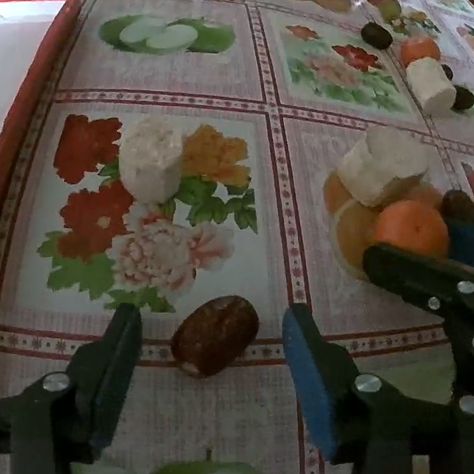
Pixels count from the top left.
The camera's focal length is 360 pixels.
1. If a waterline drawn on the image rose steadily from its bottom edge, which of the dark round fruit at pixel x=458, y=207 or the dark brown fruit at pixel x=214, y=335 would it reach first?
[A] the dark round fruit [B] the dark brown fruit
[B]
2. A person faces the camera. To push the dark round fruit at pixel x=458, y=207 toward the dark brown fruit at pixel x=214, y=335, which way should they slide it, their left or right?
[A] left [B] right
[B]
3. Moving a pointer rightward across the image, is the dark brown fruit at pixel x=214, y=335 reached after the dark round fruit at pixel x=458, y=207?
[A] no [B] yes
[A]
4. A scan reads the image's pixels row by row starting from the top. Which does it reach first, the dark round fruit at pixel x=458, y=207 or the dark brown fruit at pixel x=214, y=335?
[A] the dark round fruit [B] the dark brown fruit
[A]
